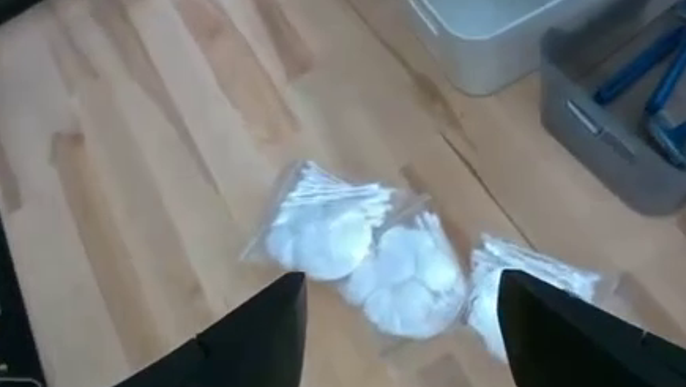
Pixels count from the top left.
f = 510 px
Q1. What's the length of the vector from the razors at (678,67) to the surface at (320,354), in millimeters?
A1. Just about 327 millimeters.

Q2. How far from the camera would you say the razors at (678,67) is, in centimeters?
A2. That's 35.9 centimeters.

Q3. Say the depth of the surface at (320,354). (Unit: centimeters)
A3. Close to 35.8 centimeters.

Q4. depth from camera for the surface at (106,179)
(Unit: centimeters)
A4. The surface at (106,179) sits about 46.5 centimeters away.

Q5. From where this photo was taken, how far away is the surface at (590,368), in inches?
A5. That's 3.0 inches.

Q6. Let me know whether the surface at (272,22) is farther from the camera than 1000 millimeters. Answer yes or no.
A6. no

